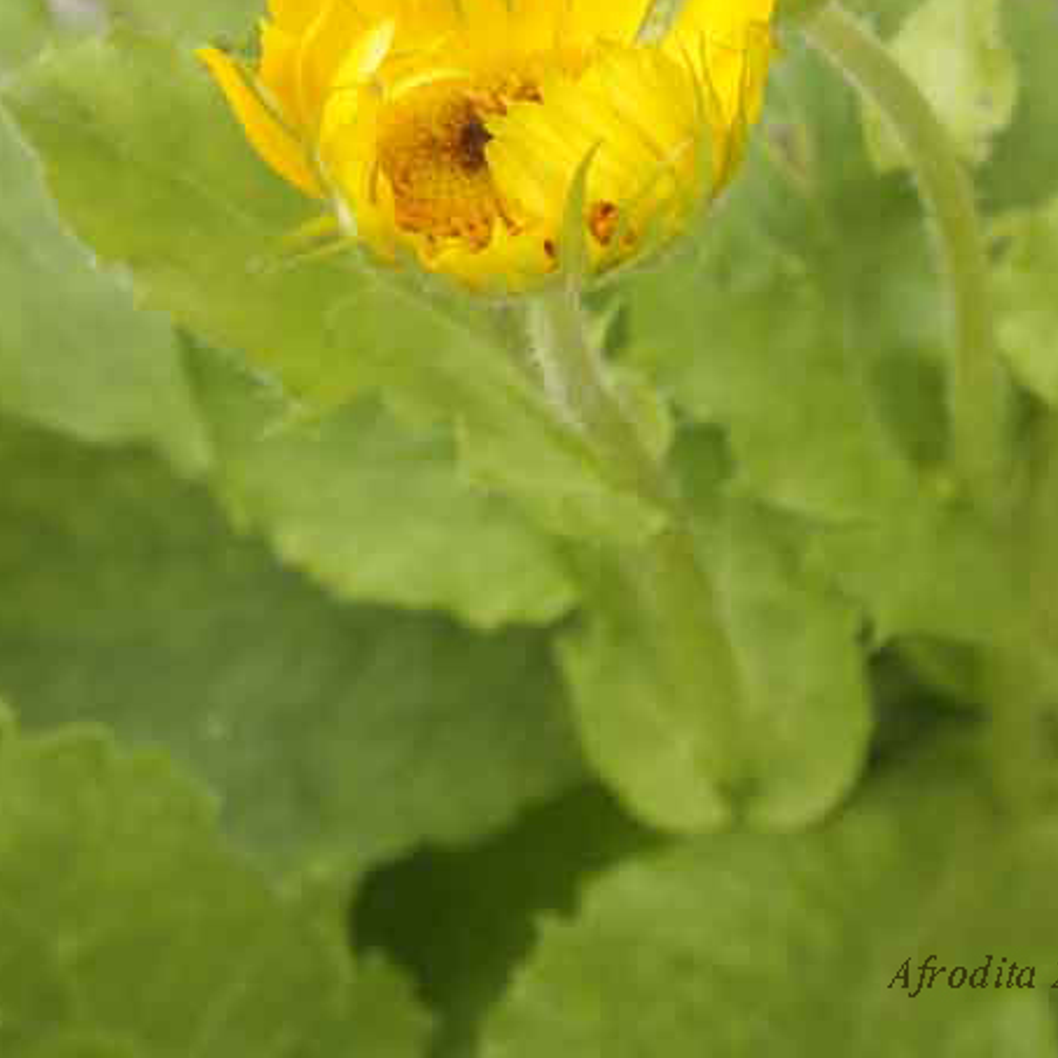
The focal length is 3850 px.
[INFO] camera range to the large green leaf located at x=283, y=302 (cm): 30.9
